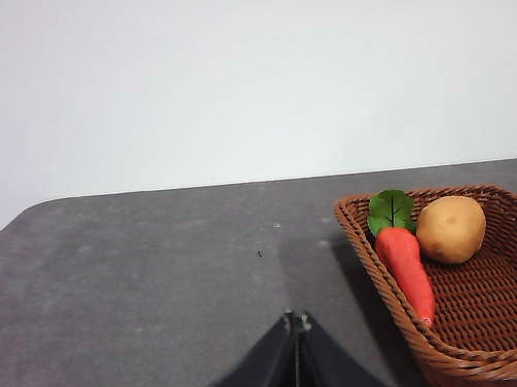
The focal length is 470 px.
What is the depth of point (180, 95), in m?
0.718
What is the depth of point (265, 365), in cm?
9.7
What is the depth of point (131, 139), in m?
0.733
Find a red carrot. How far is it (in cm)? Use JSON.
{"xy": [397, 244], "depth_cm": 43.4}
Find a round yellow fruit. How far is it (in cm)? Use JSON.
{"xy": [451, 222], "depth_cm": 44.0}
